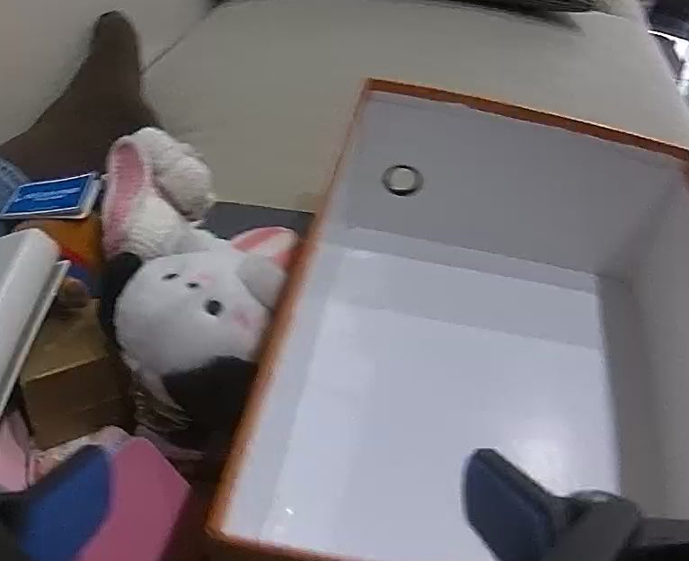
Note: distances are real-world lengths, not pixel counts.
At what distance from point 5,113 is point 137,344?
34.8cm

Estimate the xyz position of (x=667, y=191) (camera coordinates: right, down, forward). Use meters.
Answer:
(0.203, -0.056, 0.381)

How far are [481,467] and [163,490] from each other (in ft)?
0.628

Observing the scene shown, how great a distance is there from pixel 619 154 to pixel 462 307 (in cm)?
13.6

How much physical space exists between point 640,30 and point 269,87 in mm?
593

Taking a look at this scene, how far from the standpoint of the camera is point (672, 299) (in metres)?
0.361

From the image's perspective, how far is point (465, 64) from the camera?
2.245ft

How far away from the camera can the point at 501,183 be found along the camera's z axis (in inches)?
16.09

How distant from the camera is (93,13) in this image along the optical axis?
23.96 inches

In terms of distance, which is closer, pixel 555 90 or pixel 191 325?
pixel 191 325

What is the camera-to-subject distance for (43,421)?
0.289 metres

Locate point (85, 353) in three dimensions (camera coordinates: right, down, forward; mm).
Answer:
(-121, 34, 294)

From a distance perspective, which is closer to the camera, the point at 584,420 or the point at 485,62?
the point at 584,420

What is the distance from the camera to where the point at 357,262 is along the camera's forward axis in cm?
42.8

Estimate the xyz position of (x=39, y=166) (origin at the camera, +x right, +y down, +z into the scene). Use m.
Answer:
(-0.225, -0.086, 0.453)

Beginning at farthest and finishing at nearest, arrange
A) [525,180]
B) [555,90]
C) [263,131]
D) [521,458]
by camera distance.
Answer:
[555,90], [263,131], [525,180], [521,458]

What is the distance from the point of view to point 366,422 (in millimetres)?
339

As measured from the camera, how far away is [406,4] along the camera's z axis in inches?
32.20

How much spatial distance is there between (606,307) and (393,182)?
0.162 m

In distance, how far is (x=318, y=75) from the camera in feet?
2.107

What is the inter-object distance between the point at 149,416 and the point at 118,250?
0.375ft

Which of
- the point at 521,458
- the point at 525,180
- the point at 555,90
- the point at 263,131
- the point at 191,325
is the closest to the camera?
the point at 191,325

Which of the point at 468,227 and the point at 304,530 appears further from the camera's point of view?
the point at 468,227
